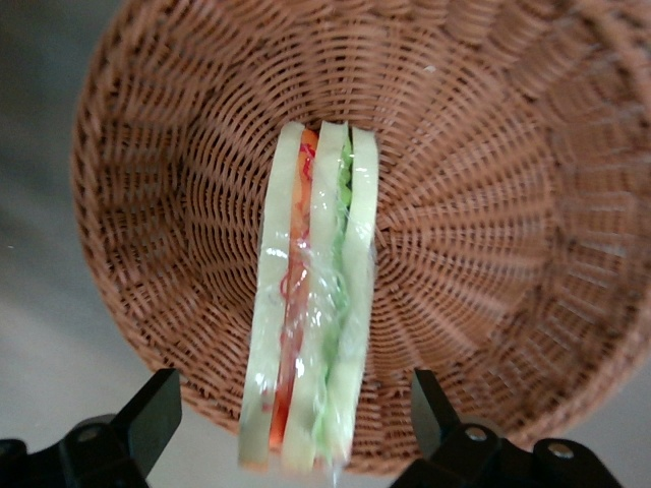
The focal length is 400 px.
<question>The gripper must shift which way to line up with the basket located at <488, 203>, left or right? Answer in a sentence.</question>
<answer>In the photo, the basket located at <488, 203> is found to the right of the gripper.</answer>
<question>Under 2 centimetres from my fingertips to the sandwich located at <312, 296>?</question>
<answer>no</answer>
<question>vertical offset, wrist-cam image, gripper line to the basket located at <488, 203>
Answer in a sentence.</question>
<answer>For the arm to point straight at the basket located at <488, 203>, its up/down shift in the gripper's own frame is 6.8 centimetres up.</answer>
